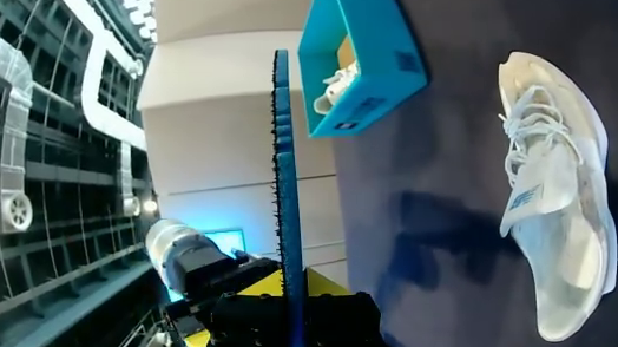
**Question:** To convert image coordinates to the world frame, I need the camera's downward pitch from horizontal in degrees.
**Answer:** roughly 13 degrees

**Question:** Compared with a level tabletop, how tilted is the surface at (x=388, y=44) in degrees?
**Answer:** roughly 90 degrees

